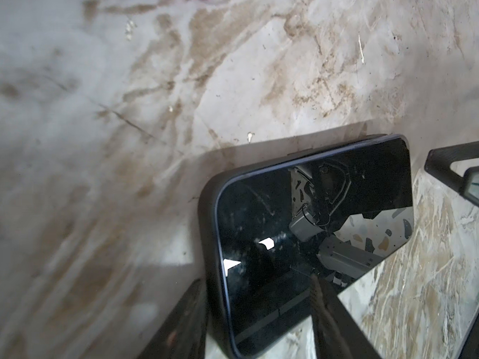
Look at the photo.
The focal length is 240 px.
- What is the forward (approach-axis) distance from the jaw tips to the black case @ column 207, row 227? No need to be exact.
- Around 0.01 m.
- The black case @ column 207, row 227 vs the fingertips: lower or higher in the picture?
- Higher.
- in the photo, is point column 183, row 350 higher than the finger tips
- No.
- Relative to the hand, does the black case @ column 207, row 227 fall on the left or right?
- Left.
